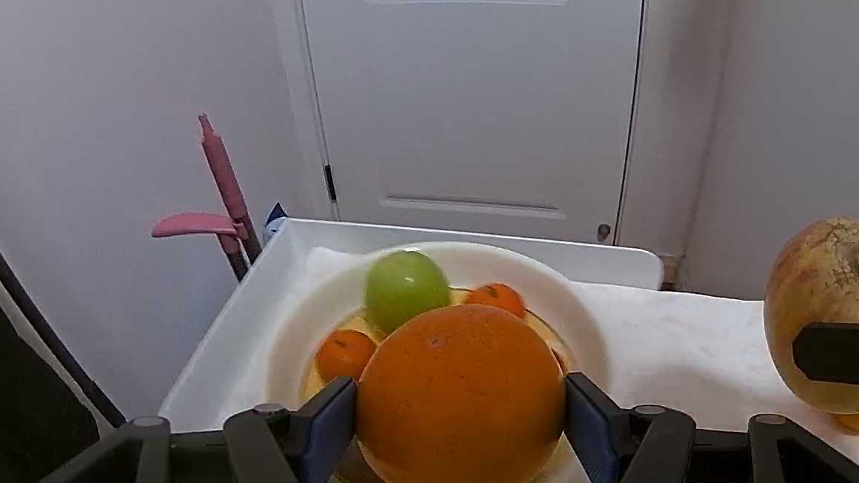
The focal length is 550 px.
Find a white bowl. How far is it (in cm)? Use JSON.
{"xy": [470, 264], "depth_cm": 37.0}
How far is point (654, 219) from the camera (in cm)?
135.9
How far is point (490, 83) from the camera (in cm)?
120.0
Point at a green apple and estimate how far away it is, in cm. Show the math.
Position in the image: (404, 284)
Endpoints: (365, 304), (440, 269)
Size in the image = √((440 − 365)² + (304 − 269)²) = 83 px
Actual size ≈ 4.9 cm
Depth = focal length × actual size ÷ size in the image = 550 × 4.9 ÷ 83 = 32.5 cm
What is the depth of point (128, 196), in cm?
78.5
